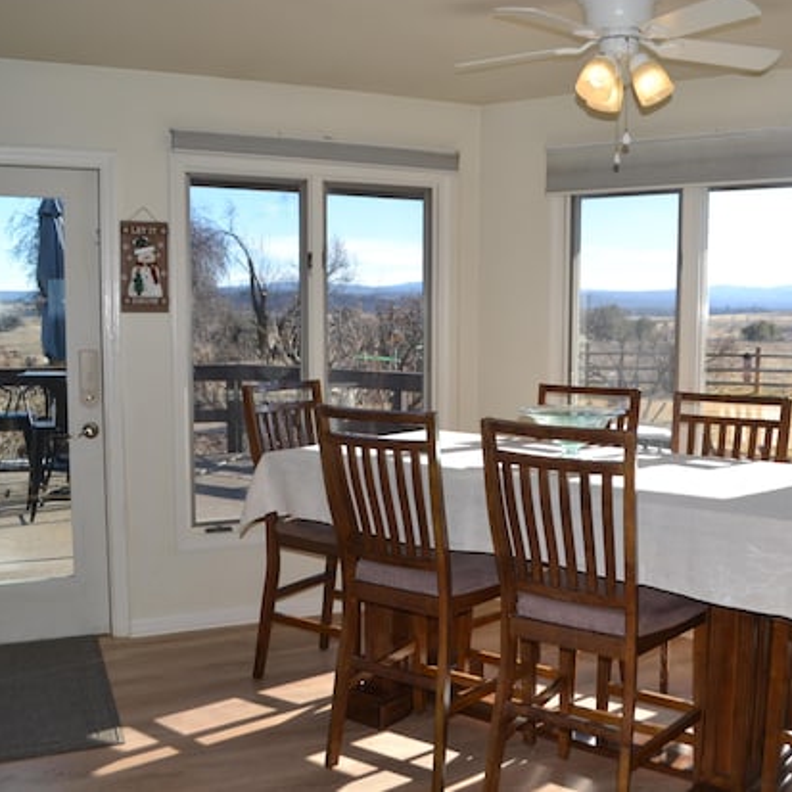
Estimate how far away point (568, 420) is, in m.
3.221
